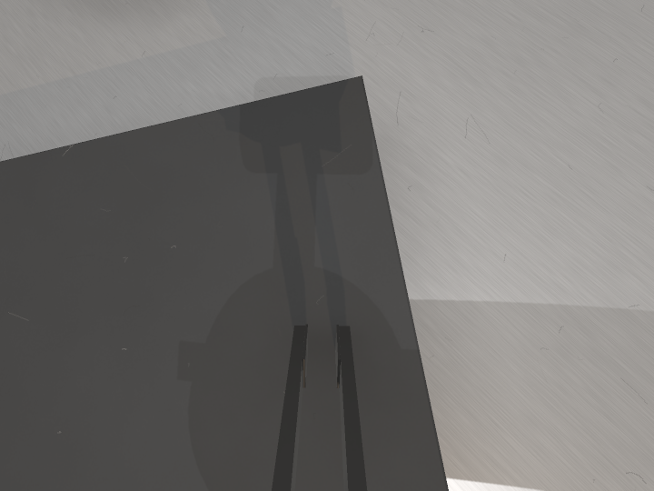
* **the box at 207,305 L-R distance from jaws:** left 4.2 cm
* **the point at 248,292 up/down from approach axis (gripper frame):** up 0.9 cm
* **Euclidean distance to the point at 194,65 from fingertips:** 16.0 cm
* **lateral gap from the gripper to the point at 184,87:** left 7.4 cm
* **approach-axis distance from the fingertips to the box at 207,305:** 1.4 cm
